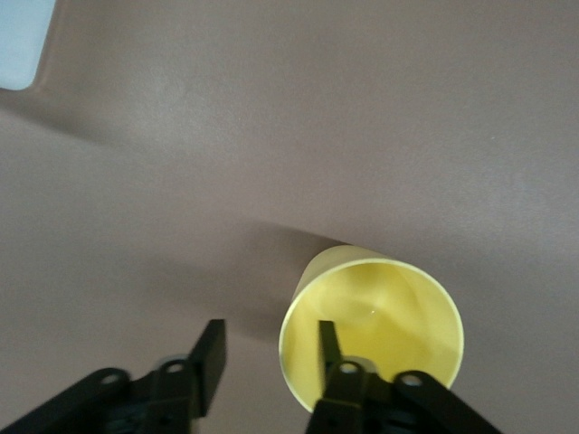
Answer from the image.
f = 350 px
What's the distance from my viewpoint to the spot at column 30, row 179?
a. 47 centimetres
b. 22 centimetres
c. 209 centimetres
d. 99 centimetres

b.

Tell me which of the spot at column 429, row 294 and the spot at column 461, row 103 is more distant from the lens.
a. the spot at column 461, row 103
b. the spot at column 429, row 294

a.

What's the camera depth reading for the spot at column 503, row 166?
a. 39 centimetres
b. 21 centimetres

b.

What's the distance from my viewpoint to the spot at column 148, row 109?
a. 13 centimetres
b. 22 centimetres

b.

